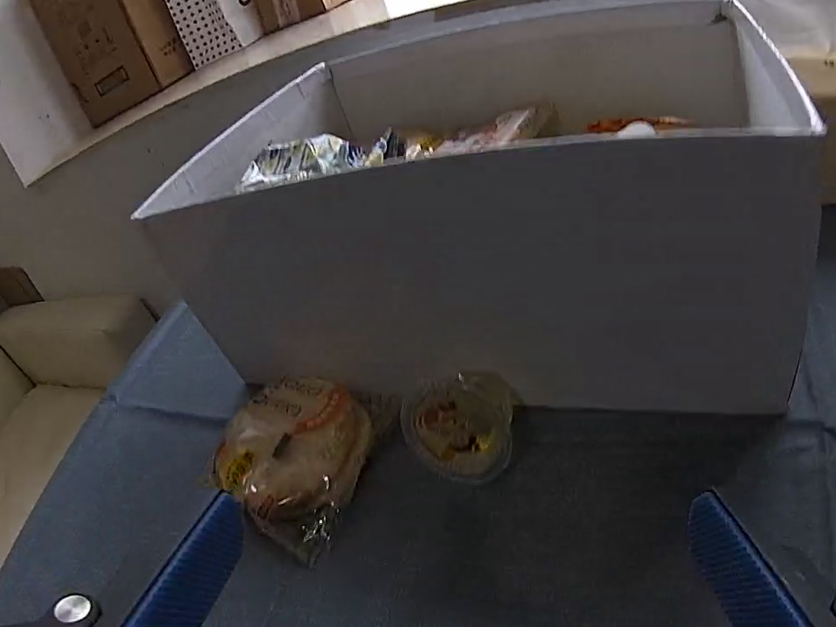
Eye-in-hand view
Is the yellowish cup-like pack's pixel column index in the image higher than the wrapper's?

yes

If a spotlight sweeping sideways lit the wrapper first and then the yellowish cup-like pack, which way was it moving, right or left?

right

